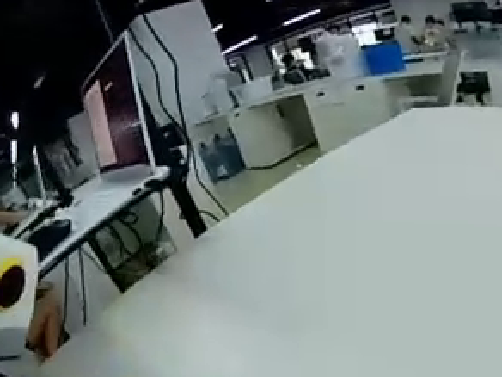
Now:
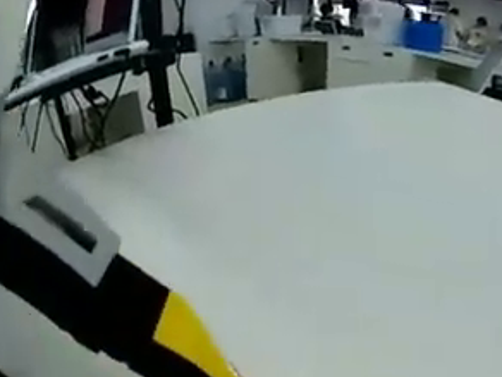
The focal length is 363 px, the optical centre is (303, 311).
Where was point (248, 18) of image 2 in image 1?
[222, 92]
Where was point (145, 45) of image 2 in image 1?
[166, 171]
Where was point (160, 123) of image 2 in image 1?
[195, 230]
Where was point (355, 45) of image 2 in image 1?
[327, 89]
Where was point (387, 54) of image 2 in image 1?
[359, 87]
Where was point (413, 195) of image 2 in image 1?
[420, 242]
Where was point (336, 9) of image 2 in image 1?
[296, 55]
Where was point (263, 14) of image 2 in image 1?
[235, 85]
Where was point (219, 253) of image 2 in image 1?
[299, 331]
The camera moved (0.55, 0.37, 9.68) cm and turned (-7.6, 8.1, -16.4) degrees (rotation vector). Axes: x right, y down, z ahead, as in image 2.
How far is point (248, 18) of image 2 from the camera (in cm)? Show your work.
Same point in image 1: (222, 92)
Lens distortion: too large to triangulate
Depth by eye ≈ 275.9 cm
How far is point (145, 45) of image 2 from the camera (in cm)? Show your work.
Same point in image 1: (166, 171)
Lens distortion: too large to triangulate
Depth by eye ≈ 34.9 cm
